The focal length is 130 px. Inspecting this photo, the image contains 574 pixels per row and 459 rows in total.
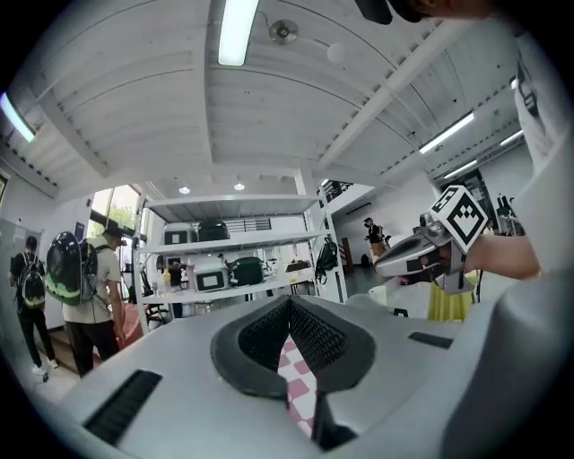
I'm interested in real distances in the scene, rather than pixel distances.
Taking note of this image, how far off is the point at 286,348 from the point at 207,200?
4.195ft

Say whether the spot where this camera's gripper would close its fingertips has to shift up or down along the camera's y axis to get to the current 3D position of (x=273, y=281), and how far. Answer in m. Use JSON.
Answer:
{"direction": "down", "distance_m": 0.451}

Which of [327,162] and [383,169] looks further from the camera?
[383,169]

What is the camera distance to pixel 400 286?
2515 mm

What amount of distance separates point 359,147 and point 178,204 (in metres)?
2.94

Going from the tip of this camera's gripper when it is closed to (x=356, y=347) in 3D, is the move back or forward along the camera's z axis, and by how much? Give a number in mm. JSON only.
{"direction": "back", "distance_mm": 63}

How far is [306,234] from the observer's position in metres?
1.38

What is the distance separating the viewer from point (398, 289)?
2.43 metres

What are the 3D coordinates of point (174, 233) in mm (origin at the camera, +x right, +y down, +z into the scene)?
(-1102, 51, 1084)

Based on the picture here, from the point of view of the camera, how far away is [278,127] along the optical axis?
1619 millimetres

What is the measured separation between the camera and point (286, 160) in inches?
86.15

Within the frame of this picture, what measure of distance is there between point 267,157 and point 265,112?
777mm

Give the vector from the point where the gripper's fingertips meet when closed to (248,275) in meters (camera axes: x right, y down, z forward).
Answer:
(-0.370, 0.383, 1.068)

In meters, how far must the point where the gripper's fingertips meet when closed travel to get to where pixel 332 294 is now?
1.97

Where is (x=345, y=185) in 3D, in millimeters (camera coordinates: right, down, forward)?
(2259, -1704, 4947)

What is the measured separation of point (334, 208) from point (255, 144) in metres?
4.01

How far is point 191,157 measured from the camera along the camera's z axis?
1.69 metres

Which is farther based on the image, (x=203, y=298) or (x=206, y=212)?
(x=206, y=212)

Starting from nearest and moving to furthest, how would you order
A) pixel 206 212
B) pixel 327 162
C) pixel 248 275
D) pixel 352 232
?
1. pixel 248 275
2. pixel 206 212
3. pixel 327 162
4. pixel 352 232

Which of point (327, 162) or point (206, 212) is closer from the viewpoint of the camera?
point (206, 212)

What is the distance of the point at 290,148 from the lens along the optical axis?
6.722 feet

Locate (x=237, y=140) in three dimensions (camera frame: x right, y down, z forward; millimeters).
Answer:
(-735, -1272, 1680)

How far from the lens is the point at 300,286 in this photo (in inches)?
154.98

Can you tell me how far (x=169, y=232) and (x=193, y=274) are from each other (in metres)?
0.49

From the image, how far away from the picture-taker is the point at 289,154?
2193 mm

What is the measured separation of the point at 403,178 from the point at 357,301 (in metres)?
4.29

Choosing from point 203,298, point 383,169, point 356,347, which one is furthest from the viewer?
point 383,169
